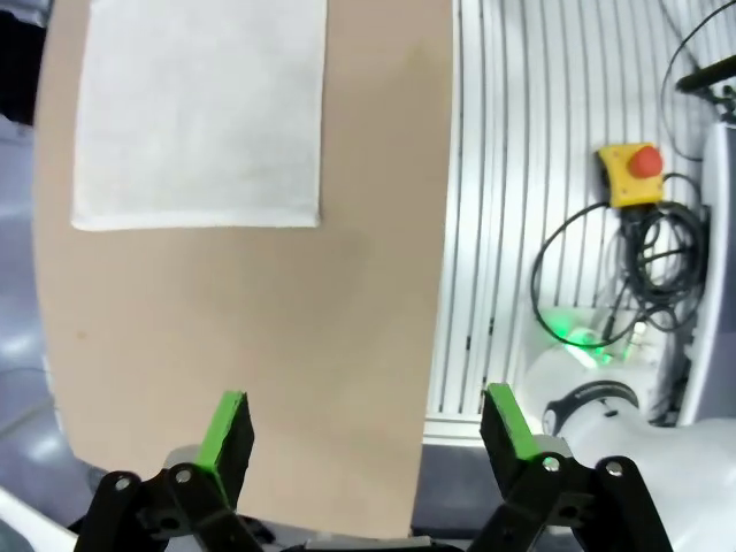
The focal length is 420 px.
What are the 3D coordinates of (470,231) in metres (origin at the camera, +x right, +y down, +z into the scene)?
(0.138, -0.070, 0.544)

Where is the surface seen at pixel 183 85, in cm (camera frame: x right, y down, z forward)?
(-21.5, -23.1, 41.6)

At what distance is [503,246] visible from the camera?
543 millimetres

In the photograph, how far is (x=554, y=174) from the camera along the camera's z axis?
1.678ft

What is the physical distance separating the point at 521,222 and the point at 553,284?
9.9 centimetres

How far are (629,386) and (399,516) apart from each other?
1.134 feet

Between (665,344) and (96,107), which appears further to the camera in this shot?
(665,344)

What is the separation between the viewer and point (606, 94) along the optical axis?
474mm

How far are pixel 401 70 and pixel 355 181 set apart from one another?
0.409 feet

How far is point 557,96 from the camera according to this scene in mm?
487

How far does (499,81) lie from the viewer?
0.494 metres

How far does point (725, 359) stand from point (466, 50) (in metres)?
0.596

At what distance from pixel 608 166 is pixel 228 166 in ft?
1.509

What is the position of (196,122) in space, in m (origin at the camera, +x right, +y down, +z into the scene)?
(-0.195, -0.184, 0.423)

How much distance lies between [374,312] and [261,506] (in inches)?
13.51

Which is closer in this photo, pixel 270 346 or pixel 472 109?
pixel 270 346

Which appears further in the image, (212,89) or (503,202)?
(503,202)

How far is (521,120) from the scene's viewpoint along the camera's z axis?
0.502m

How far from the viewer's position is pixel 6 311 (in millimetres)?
1582

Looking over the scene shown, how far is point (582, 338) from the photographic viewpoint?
52.8 cm

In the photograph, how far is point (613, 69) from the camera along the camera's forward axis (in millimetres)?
463
